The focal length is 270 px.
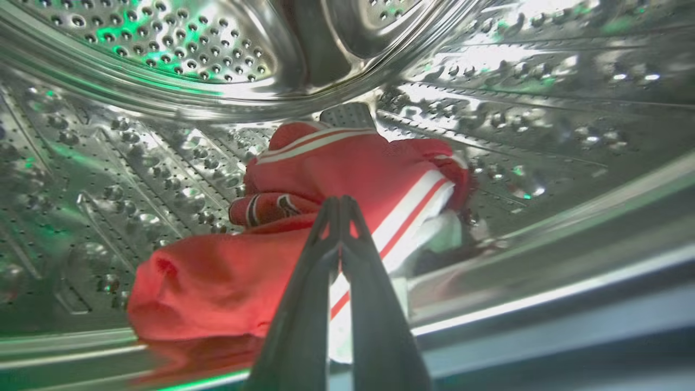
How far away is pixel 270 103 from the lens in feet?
1.117

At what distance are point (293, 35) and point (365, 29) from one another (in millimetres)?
80

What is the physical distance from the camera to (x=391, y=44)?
31.6cm

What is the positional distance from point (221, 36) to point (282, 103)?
0.317ft

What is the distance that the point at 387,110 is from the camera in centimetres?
32.2

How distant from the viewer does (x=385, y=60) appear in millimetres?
332

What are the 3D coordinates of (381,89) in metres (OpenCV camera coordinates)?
(0.046, -0.124, 0.339)

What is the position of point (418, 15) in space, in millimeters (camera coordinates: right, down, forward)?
(80, -189, 291)

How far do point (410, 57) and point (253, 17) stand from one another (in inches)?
7.11

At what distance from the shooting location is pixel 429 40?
0.308 metres

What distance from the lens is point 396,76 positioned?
33.5 centimetres

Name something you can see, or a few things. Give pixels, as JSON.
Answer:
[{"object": "steel drum", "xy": [162, 49]}, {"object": "clothes", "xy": [348, 180]}]

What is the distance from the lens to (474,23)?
0.934 ft

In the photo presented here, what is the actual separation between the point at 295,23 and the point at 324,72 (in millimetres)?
68

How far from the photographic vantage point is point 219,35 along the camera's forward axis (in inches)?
11.19
